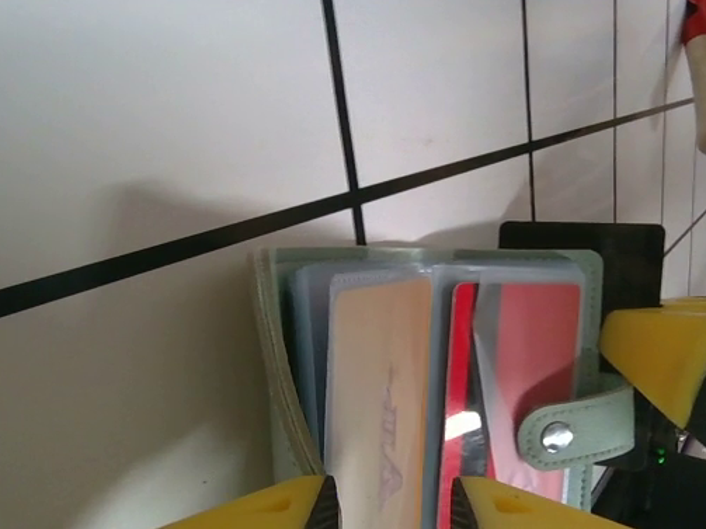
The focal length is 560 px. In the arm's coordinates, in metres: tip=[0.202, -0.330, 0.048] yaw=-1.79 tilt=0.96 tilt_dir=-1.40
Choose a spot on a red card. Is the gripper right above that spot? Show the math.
Red card: pixel (536, 352)
Going straight down, the gripper lands at: (298, 465)
Error right in the image: about 0.089 m
Error up in the image: about 0.006 m
Image right, in the arm's axes = (cos(yaw), sin(yaw)) = (cos(-1.79), sin(-1.79)) = (-0.217, -0.976)
Image up, in the arm's axes = (-sin(yaw), cos(yaw)) = (0.976, -0.217)
Move = error right * image right + error up * image up = 0.089 * (-0.217, -0.976) + 0.006 * (0.976, -0.217) = (-0.013, -0.088) m
New position = tip + move = (0.202, -0.330) + (-0.013, -0.088) = (0.189, -0.418) m
Distance to move = sqrt((-0.013)^2 + (-0.088)^2) = 0.089 m
Lined up (within 0.02 m)? 0.089 >= 0.02, so no
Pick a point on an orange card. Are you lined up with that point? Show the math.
Orange card: pixel (378, 380)
Going straight down, the gripper lands at: (298, 465)
Error right in the image: about 0.021 m
Error up in the image: about 0.012 m
Image right, in the arm's axes = (cos(yaw), sin(yaw)) = (cos(-1.79), sin(-1.79)) = (-0.217, -0.976)
Image up, in the arm's axes = (-sin(yaw), cos(yaw)) = (0.976, -0.217)
Move = error right * image right + error up * image up = 0.021 * (-0.217, -0.976) + 0.012 * (0.976, -0.217) = (0.007, -0.023) m
New position = tip + move = (0.202, -0.330) + (0.007, -0.023) = (0.209, -0.353) m
Distance to move = sqrt(0.007^2 + (-0.023)^2) = 0.024 m
Lined up (within 0.02 m)? 0.024 >= 0.02, so no
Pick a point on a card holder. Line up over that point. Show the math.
Card holder: pixel (277, 380)
Going straight down, the gripper lands at: (298, 465)
Error right in the image: about 0.001 m
Error up in the image: about 0.015 m
Image right, in the arm's axes = (cos(yaw), sin(yaw)) = (cos(-1.79), sin(-1.79)) = (-0.217, -0.976)
Image up, in the arm's axes = (-sin(yaw), cos(yaw)) = (0.976, -0.217)
Move = error right * image right + error up * image up = 0.001 * (-0.217, -0.976) + 0.015 * (0.976, -0.217) = (0.014, -0.004) m
New position = tip + move = (0.202, -0.330) + (0.014, -0.004) = (0.216, -0.334) m
Distance to move = sqrt(0.014^2 + (-0.004)^2) = 0.015 m
Lined up before moving (within 0.02 m)? 0.015 < 0.02, so yes
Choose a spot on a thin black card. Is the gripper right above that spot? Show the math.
Thin black card: pixel (581, 236)
Going straight down, the gripper lands at: (298, 465)
Error right in the image: about 0.117 m
Error up in the image: about 0.041 m
Image right, in the arm's axes = (cos(yaw), sin(yaw)) = (cos(-1.79), sin(-1.79)) = (-0.217, -0.976)
Image up, in the arm's axes = (-sin(yaw), cos(yaw)) = (0.976, -0.217)
Move = error right * image right + error up * image up = 0.117 * (-0.217, -0.976) + 0.041 * (0.976, -0.217) = (0.015, -0.123) m
New position = tip + move = (0.202, -0.330) + (0.015, -0.123) = (0.217, -0.453) m
Distance to move = sqrt(0.015^2 + (-0.123)^2) = 0.124 m
Lined up (within 0.02 m)? 0.124 >= 0.02, so no
